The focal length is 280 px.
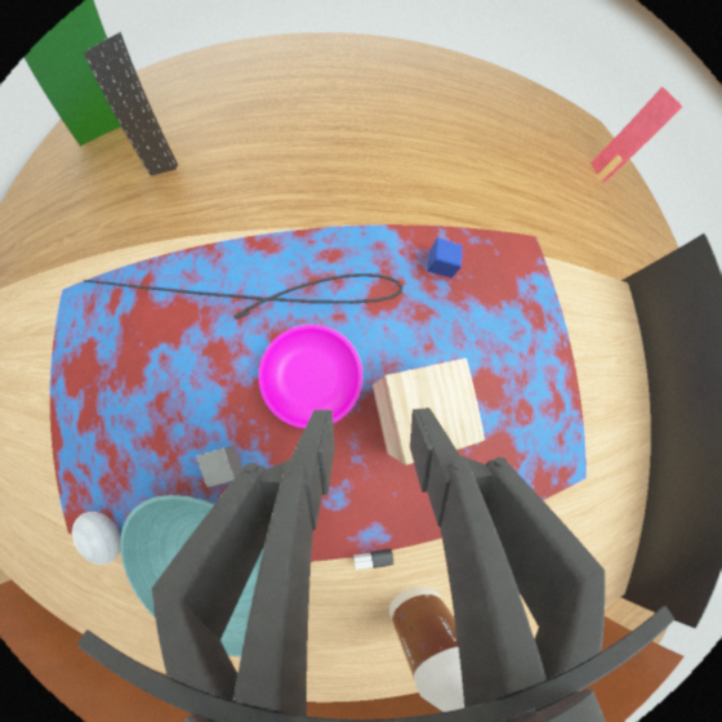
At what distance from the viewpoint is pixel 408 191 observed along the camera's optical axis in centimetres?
121.6

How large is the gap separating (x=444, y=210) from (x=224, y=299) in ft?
4.28

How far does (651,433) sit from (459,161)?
1.68 meters

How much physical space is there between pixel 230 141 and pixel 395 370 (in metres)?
1.82

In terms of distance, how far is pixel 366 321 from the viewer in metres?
0.25

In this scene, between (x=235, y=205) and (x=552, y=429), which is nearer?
(x=552, y=429)

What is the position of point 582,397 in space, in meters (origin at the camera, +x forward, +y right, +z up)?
(0.269, 0.270, -0.045)

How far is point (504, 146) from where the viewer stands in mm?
1446

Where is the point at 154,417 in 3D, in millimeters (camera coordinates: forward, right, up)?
(214, -196, -53)

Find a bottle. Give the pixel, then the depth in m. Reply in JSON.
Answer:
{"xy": [429, 645], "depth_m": 0.127}

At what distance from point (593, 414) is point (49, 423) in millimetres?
688

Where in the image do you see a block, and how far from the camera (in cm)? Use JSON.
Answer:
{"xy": [445, 258], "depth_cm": 24.6}

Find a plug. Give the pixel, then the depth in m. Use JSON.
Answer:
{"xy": [374, 558], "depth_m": 0.201}

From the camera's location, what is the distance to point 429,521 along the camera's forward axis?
0.22m

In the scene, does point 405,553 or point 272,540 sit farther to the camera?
point 405,553

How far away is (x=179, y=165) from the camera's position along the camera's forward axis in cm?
113.2

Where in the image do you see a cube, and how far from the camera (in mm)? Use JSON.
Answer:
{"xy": [433, 392], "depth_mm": 185}

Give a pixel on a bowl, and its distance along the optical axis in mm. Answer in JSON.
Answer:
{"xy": [310, 374], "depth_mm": 235}

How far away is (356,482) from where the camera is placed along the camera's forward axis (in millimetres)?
225

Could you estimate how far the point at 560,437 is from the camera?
254 mm

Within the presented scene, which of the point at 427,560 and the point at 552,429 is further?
the point at 552,429

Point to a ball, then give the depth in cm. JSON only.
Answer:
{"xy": [101, 535], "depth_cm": 14.6}

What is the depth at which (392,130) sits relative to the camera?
132.3cm
